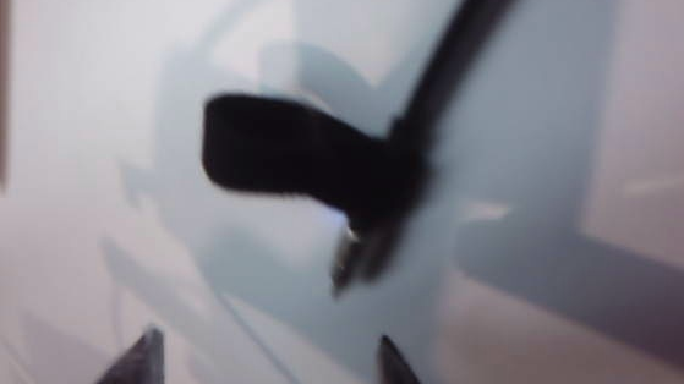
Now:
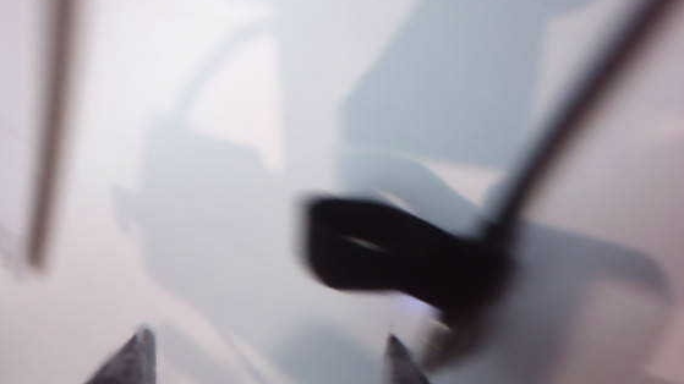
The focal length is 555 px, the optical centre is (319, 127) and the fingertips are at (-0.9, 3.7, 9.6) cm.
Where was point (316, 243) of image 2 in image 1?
[209, 143]
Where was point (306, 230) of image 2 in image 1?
[203, 129]
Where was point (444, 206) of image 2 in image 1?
[366, 106]
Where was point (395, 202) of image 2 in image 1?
[316, 103]
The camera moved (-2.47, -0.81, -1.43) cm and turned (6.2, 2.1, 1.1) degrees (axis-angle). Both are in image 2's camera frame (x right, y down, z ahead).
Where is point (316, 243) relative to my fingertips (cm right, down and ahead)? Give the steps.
In image 1: (209, 143)
Lens distortion: small
With the camera's turn undone = (209, 143) rotated by (-6.2, -2.1, -1.1) degrees = (187, 206)
Disparity in x = 187 - 316 = -129 px
Pixels from centre = 187 - 319 = -132 px
Depth = (focal length * move right - pixels from centre * move ahead) / disparity = (555 * (-2.47) - (-132) * (-1.43)) / (-129) = (-1370.85 - 188.76) / (-129) = -1559.61 / (-129) = 12.1 cm
Right of the camera = (x - centre x) * depth / focal length = (316 - 319) * 12.1 / 555 = -0.1 cm
Down from the camera = (y - centre y) * depth / focal length = (243 - 127) * 12.1 / 555 = 2.5 cm
From the fingertips = (right, down, depth) - fingertips = (-0.1, 2.5, 12.1) - (-0.9, 3.7, 9.6) = (0.8, -1.2, 2.5) cm
Would the fingertips close on that exact spot? no
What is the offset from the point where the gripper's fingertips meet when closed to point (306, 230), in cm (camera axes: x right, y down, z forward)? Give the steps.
In image 1: (203, 129)
Lens distortion: small
With the camera's turn undone = (203, 129) rotated by (-6.2, -2.1, -1.1) degrees = (181, 192)
Disparity in x = 181 - 306 = -125 px
Pixels from centre = 181 - 319 = -138 px
Depth = (focal length * move right - pixels from centre * move ahead) / disparity = (555 * (-2.47) - (-138) * (-1.43)) / (-125) = (-1370.85 - 197.34) / (-125) = -1568.19 / (-125) = 12.5 cm
Right of the camera = (x - centre x) * depth / focal length = (306 - 319) * 12.5 / 555 = -0.3 cm
Down from the camera = (y - centre y) * depth / focal length = (230 - 127) * 12.5 / 555 = 2.3 cm
From the fingertips = (right, down, depth) - fingertips = (-0.3, 2.3, 12.5) - (-0.9, 3.7, 9.6) = (0.6, -1.4, 2.9) cm
Would the fingertips close on that exact spot? no
